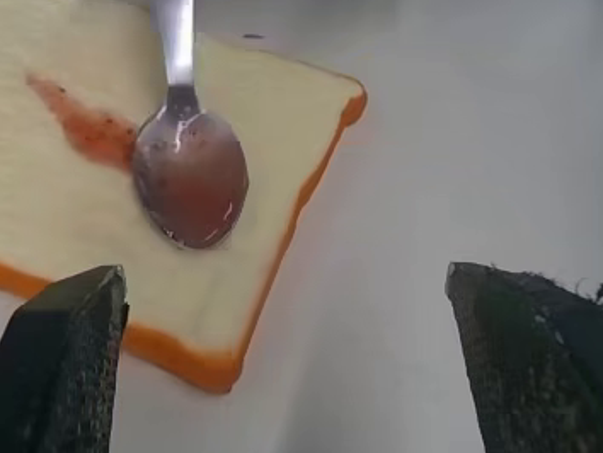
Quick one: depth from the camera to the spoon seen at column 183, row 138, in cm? 16.5 cm
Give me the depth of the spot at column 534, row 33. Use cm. 26.5 cm
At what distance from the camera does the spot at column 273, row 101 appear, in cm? 20.0 cm
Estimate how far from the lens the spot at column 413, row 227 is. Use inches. 7.7 in
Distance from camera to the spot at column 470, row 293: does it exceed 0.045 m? Yes
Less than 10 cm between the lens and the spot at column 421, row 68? No
